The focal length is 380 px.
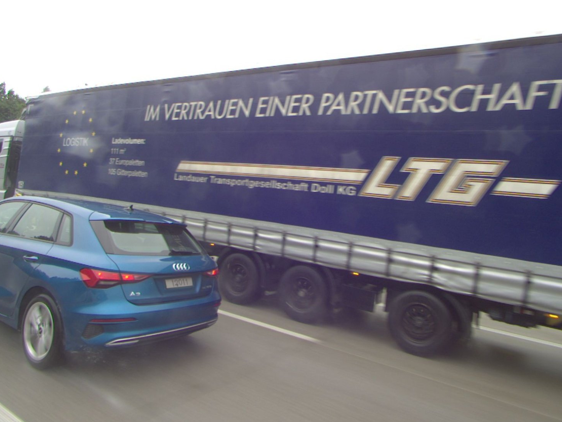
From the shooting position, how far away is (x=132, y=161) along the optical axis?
8.46 metres

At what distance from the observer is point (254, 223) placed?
647cm

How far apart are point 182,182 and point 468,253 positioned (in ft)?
17.0

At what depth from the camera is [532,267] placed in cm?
431

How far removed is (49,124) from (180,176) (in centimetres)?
534

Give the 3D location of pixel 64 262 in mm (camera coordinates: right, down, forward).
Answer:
(-1727, 399, 3044)

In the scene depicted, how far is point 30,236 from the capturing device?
3.57 m

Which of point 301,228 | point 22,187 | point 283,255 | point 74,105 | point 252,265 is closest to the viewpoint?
point 252,265

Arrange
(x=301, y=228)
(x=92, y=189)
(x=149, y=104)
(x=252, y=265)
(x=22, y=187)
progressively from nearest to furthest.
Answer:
(x=252, y=265) < (x=301, y=228) < (x=149, y=104) < (x=92, y=189) < (x=22, y=187)

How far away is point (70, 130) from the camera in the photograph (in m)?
9.77

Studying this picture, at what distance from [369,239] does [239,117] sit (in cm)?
317

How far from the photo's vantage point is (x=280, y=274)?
9.71 ft

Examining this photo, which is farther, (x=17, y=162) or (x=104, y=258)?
(x=17, y=162)

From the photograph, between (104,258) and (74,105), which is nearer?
(104,258)

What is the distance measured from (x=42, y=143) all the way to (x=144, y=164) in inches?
170

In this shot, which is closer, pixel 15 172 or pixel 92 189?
pixel 92 189

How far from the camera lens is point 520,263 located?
437 centimetres

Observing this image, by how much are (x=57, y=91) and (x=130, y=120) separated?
3271mm

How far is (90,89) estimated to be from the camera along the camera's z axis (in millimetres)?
9395

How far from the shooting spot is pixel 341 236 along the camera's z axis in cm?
559

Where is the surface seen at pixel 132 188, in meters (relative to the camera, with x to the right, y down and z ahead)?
(-3.18, -0.47, 8.23)

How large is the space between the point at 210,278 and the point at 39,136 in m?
11.3

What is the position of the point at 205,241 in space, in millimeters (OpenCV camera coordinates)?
(-540, 210, 2716)
